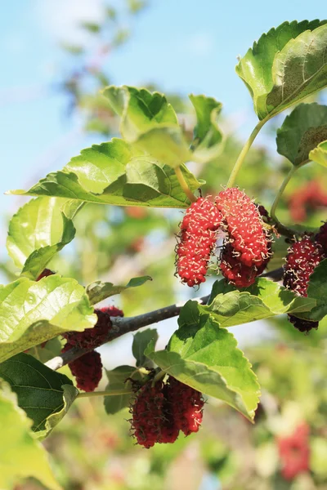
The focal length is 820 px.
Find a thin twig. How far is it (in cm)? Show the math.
Location: (137, 324)
Edge pixels: (46, 363), (281, 267)
Apparent size = √((281 - 46)² + (363 - 267)²) = 254 px
Real size ≈ 8.3 cm
Distance = focal length × real size / apparent size = 820 × 8.3 / 254 = 26.8 cm
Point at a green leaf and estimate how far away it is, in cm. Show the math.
Location: (117, 179)
Edge pixels: (11, 192), (200, 184)
Apparent size = √((200 - 11)² + (192 - 184)²) = 189 px
Real size ≈ 5.6 cm
Distance = focal length × real size / apparent size = 820 × 5.6 / 189 = 24.3 cm
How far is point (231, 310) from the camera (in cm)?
23.4
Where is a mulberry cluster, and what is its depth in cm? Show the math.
Location: (236, 240)
Edge pixels: (176, 265), (267, 215)
Apparent size = √((267 - 176)² + (265 - 215)²) = 104 px
Real size ≈ 3.0 cm
Distance = focal length × real size / apparent size = 820 × 3.0 / 104 = 23.7 cm
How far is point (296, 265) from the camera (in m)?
0.26
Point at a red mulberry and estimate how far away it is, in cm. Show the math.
Location: (197, 241)
Edge pixels: (188, 285), (206, 198)
Apparent size = √((206 - 188)² + (285 - 198)²) = 89 px
Real size ≈ 2.6 cm
Distance = focal length × real size / apparent size = 820 × 2.6 / 89 = 24.0 cm
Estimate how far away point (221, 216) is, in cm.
24.2
